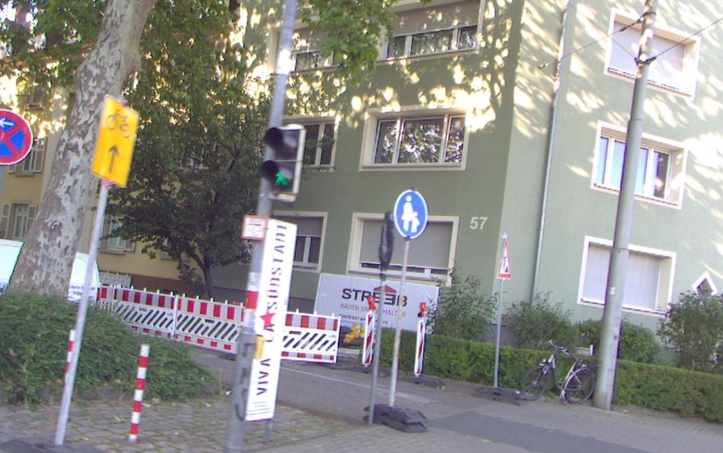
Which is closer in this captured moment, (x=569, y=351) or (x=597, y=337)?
(x=569, y=351)

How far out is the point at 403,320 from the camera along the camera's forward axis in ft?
55.9

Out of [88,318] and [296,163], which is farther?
[88,318]

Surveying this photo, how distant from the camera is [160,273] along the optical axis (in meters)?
23.6

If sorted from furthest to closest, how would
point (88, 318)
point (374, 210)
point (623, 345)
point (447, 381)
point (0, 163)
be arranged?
1. point (374, 210)
2. point (623, 345)
3. point (447, 381)
4. point (88, 318)
5. point (0, 163)

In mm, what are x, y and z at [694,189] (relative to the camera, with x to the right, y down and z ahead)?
(9054, -930, 19908)

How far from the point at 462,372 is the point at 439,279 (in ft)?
15.6

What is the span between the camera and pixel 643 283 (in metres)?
19.5

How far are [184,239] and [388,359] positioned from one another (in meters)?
6.77

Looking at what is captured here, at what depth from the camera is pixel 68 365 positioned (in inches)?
249

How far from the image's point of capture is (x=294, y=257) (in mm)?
7271

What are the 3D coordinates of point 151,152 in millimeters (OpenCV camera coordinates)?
(-5555, -1903, 17566)

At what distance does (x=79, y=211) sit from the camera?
368 inches

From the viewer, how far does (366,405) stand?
33.2 feet

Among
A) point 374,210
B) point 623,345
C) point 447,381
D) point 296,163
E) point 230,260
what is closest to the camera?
point 296,163

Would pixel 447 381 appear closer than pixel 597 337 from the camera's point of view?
Yes

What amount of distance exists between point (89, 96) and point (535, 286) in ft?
38.4

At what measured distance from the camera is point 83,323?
8.42 metres

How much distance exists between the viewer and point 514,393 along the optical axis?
488 inches

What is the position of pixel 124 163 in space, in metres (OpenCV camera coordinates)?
(-1.97, -0.51, 5.50)

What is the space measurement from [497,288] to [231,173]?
802 centimetres

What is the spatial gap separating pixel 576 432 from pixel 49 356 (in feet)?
25.1

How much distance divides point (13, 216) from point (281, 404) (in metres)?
24.4
